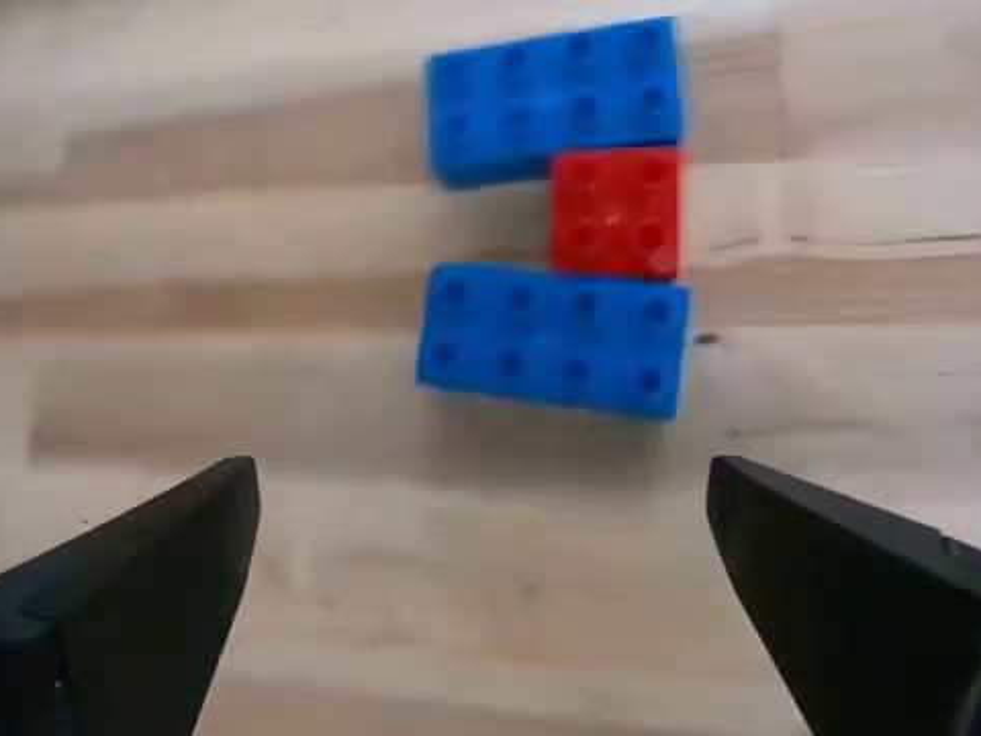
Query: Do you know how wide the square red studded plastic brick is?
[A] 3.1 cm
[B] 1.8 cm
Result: A
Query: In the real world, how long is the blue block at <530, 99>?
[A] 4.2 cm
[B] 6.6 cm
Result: B
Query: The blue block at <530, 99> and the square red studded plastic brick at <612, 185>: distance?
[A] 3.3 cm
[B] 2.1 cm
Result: A
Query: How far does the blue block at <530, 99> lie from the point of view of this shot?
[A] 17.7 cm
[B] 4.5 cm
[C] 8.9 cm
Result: A
